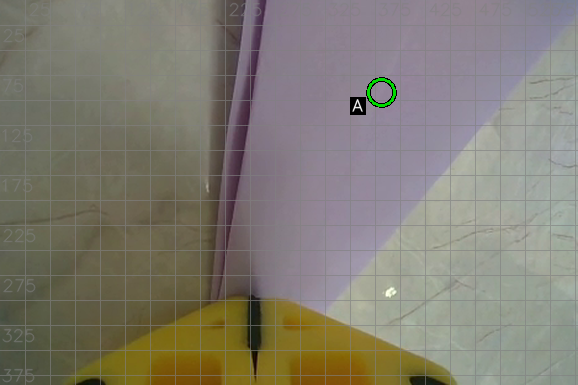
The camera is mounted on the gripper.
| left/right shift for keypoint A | right 2.5cm |
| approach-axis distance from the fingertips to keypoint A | 2.2cm |
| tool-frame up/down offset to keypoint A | up 3.9cm |
